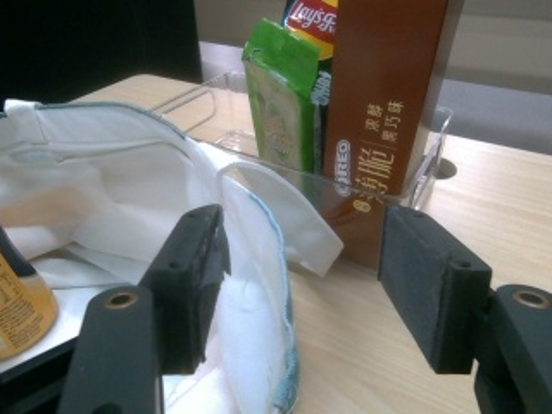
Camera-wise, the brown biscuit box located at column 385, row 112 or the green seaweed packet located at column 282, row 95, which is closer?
brown biscuit box
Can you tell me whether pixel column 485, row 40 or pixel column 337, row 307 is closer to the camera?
pixel column 337, row 307
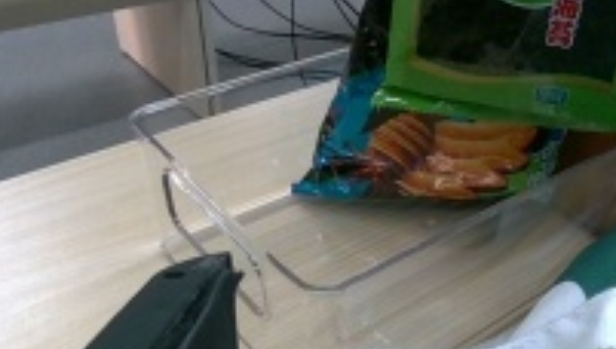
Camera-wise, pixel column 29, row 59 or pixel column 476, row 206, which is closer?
pixel column 476, row 206
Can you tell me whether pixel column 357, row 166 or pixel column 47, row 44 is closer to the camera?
pixel column 357, row 166
